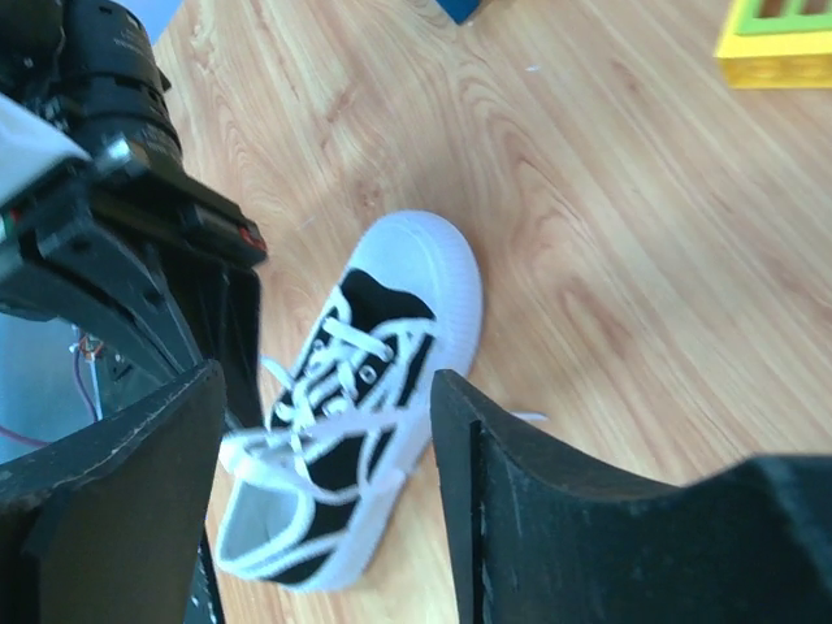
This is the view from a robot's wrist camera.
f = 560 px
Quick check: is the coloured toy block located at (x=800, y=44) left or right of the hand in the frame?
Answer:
right
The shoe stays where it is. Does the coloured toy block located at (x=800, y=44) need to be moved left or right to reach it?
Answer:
left
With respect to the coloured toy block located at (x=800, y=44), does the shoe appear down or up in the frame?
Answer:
down
